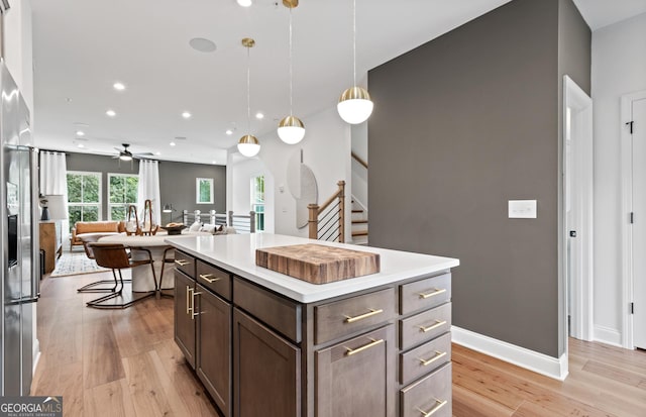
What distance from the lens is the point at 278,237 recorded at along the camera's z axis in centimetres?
270

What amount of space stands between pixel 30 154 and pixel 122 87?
9.40 ft

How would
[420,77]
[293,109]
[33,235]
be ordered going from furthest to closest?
[293,109] > [420,77] > [33,235]

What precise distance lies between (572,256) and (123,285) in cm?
558

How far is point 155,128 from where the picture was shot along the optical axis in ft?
20.6

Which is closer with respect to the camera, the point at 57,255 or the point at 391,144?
the point at 391,144

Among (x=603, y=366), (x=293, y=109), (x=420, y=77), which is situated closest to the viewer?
(x=603, y=366)

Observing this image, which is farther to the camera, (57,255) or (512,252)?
(57,255)

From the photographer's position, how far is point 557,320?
2182mm

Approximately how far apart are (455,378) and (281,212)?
485cm

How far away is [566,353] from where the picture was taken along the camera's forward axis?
2.27 meters

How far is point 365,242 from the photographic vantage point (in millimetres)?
5117

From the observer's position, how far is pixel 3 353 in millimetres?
1181

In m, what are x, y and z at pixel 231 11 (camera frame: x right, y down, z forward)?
(-0.73, -1.58, 2.53)

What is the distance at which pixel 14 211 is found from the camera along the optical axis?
1352 mm

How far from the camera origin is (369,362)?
122cm

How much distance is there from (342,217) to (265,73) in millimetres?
2187

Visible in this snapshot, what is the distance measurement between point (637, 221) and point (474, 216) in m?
1.29

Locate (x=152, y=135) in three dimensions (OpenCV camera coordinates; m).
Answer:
(-3.72, -1.59, 6.91)

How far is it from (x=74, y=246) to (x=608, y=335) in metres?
10.7

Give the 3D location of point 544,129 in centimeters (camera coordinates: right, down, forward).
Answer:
(157, -56, 224)

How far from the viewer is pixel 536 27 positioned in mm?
2271

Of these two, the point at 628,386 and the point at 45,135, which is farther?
the point at 45,135
